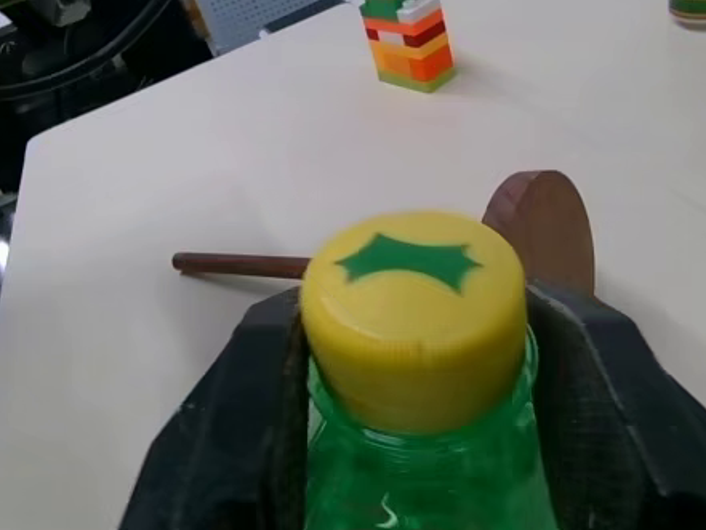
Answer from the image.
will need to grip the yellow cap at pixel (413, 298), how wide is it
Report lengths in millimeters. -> Just about 27 millimeters.
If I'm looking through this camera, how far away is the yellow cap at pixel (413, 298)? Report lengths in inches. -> Somewhere near 3.0 inches.
